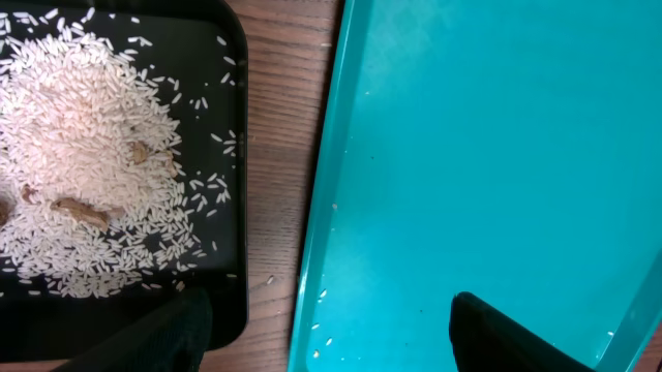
Euclidean distance, fingertips → the brown food scrap at (65, 205)?
(A) 10.0 inches (B) 6.8 inches
B

Euclidean distance, fingertips → the teal tray at (488, 191)?
(A) 6.8 inches (B) 4.2 inches
A

Euclidean distance, fingertips → the black tray at (54, 326)?
(A) 7.8 inches (B) 25.5 inches (C) 14.1 inches
A

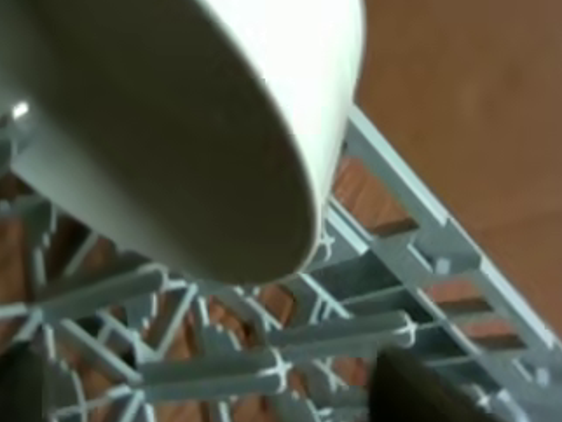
Euclidean distance, fingertips → the white cup at (88, 13)?
(A) 3.6 inches (B) 5.6 inches
A

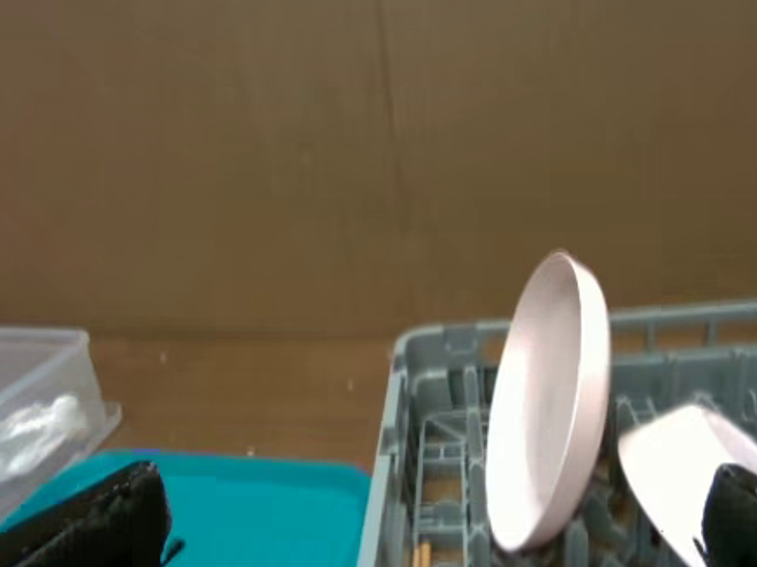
Euclidean distance, fingertips → the teal tray at (267, 513)?
(A) 11.0 inches (B) 23.4 inches (C) 7.6 inches (D) 16.1 inches
D

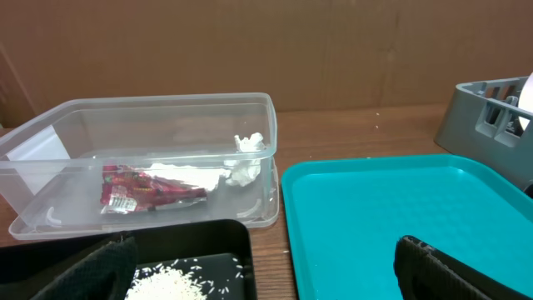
Euclidean distance, fingertips → the teal tray at (363, 201)?
(A) 43.5 inches (B) 11.3 inches (C) 22.2 inches
B

